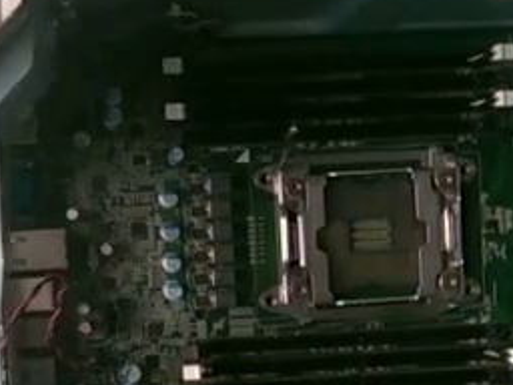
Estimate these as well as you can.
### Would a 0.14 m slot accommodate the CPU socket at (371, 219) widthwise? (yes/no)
Yes.

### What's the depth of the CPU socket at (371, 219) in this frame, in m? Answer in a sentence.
In camera coordinates, the CPU socket at (371, 219) has a depth of 0.36 m.

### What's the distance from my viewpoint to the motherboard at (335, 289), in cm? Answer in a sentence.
The distance between the lens and the motherboard at (335, 289) is 36 cm.

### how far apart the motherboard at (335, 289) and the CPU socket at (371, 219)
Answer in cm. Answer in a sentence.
distance from the motherboard at (335, 289) to the CPU socket at (371, 219) is roughly 4 cm

